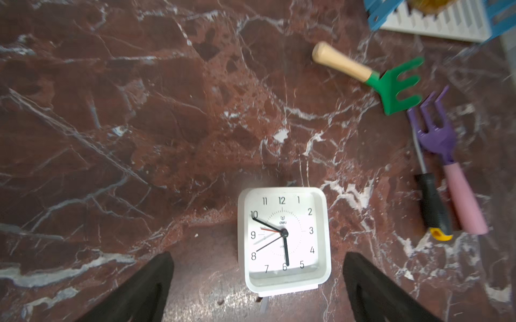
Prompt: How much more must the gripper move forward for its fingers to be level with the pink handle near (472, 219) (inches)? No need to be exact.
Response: 5in.

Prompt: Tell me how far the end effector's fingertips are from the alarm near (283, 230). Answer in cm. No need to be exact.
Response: 8cm.

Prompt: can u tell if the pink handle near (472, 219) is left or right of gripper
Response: Right.

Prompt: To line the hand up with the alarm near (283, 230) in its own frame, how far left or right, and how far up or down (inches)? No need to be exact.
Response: 1in right and 2in down.

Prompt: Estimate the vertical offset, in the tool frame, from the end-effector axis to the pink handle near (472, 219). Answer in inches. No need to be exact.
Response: 4in down.

